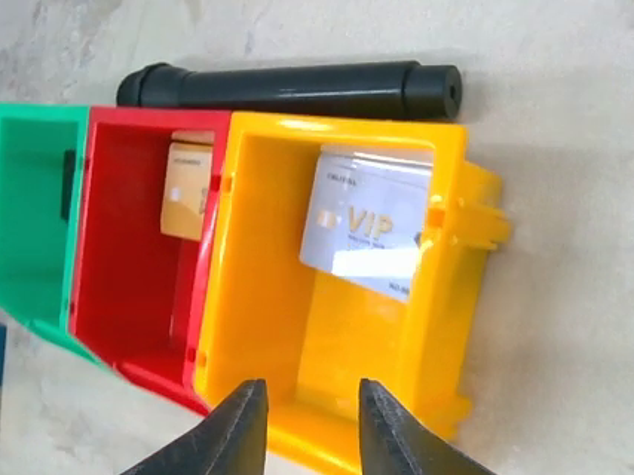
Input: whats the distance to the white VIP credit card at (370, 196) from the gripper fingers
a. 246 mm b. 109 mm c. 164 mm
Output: c
